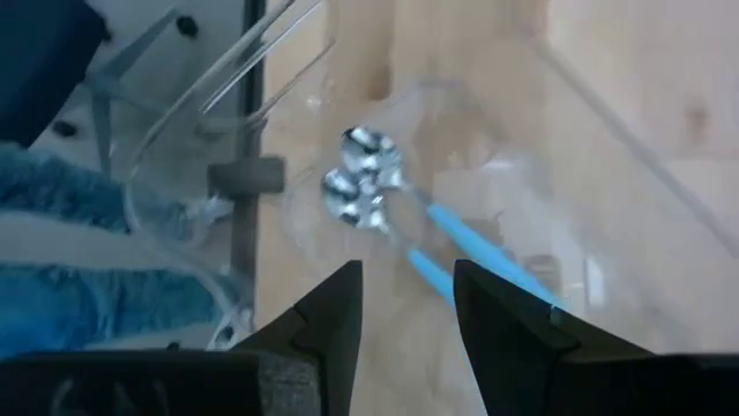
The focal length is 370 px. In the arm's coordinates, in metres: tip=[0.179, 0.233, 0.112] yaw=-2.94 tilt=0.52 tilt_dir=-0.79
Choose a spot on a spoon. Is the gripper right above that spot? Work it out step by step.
Spoon: pixel (355, 207)
Where the gripper would land: (449, 255)
Error right in the picture ≈ -0.057 m
Error up in the picture ≈ 0.030 m
Picture right, in the arm's axes = (cos(yaw), sin(yaw)) = (cos(-2.94), sin(-2.94)) = (-0.980, -0.200)
Picture up, in the arm's axes = (-sin(yaw), cos(yaw)) = (0.200, -0.980)
Move = error right × picture right + error up × picture up = -0.057 × (-0.980, -0.200) + 0.030 × (0.200, -0.980) = (0.062, -0.018) m
Target = tip + move = (0.179, 0.233) + (0.062, -0.018) = (0.241, 0.215) m
Distance to move = √(0.062² + (-0.018)²) = 0.065 m
Lined up (within 0.02 m)? 0.065 ≥ 0.02, so no
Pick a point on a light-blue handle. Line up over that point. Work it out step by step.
Light-blue handle: pixel (478, 247)
Where the gripper would land: (449, 255)
Error right in the picture ≈ 0.017 m
Error up in the picture ≈ 0.006 m
Picture right, in the arm's axes = (cos(yaw), sin(yaw)) = (cos(-2.94), sin(-2.94)) = (-0.980, -0.200)
Picture up, in the arm's axes = (-sin(yaw), cos(yaw)) = (0.200, -0.980)
Move = error right × picture right + error up × picture up = 0.017 × (-0.980, -0.200) + 0.006 × (0.200, -0.980) = (-0.015, -0.009) m
Target = tip + move = (0.179, 0.233) + (-0.015, -0.009) = (0.164, 0.224) m
Distance to move = √((-0.015)² + (-0.009)²) = 0.017 m
Lined up already (within 0.02 m)? 0.017 < 0.02, so yes
